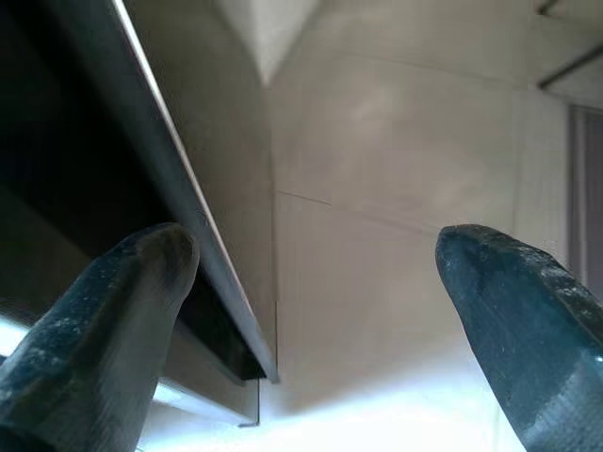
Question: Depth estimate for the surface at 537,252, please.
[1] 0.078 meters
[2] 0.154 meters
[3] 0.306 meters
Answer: 1

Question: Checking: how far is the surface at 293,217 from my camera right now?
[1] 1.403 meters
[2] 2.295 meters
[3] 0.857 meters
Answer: 3

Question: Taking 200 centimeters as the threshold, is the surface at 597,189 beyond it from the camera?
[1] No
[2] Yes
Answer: 1

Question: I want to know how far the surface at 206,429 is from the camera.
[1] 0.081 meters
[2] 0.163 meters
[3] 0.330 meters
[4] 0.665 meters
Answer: 4

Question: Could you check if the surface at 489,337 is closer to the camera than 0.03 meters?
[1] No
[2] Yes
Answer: 1

